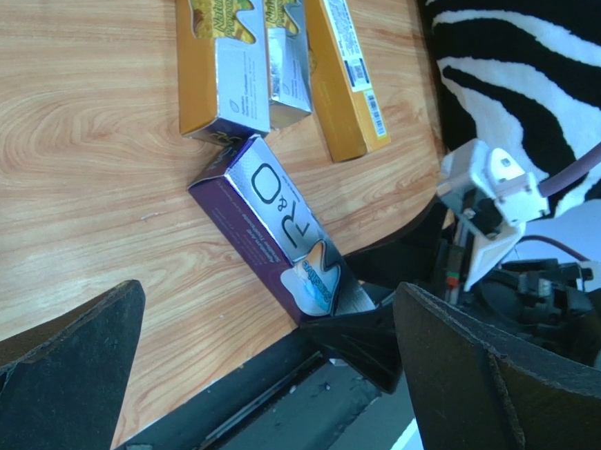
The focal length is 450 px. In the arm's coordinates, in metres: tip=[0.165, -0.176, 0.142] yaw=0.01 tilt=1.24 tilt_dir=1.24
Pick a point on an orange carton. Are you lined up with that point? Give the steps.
Orange carton: at (345, 100)
Going straight down, the gripper lands at: (92, 310)
Gap right in the image ≈ 0.193 m
Gap up in the image ≈ 0.192 m
Image right, in the arm's axes = (cos(yaw), sin(yaw)) = (cos(0.01), sin(0.01)) = (1.000, 0.010)
Image up, in the arm's axes = (-sin(yaw), cos(yaw)) = (-0.010, 1.000)
Move = gap right · image right + gap up · image up = 0.193 · (1.000, 0.010) + 0.192 · (-0.010, 1.000) = (0.191, 0.194) m
Goal = tip + move = (0.165, -0.176) + (0.191, 0.194) = (0.356, 0.018) m
Length of the move = √(0.191² + 0.194²) = 0.272 m
Lined up (within 0.02 m)? 0.272 ≥ 0.02, so no
